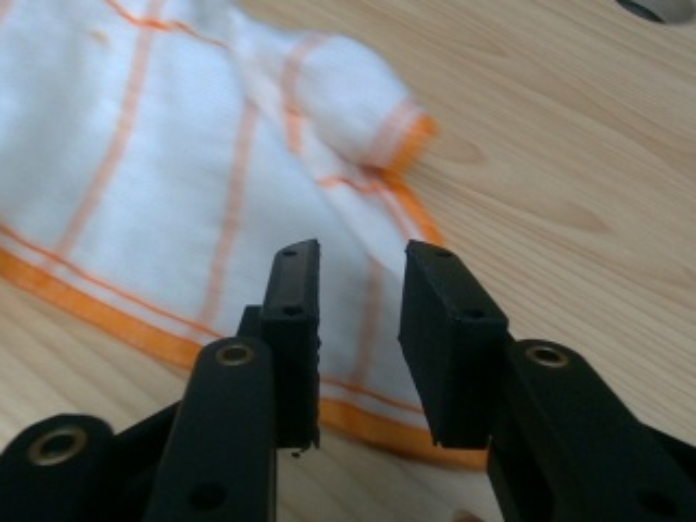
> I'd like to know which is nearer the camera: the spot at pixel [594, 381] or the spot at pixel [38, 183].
The spot at pixel [594, 381]
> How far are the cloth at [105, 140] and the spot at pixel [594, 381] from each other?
Approx. 15.5 centimeters
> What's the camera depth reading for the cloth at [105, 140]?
Approx. 15.3 centimeters
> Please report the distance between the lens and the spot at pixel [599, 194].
Approx. 18.1 centimeters
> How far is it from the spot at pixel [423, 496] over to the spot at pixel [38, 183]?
Approx. 14.3 centimeters
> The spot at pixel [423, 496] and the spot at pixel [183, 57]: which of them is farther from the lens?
The spot at pixel [183, 57]
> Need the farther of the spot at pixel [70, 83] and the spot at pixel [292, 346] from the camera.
The spot at pixel [70, 83]
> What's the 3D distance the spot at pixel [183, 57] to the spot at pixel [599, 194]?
Approx. 16.2 centimeters
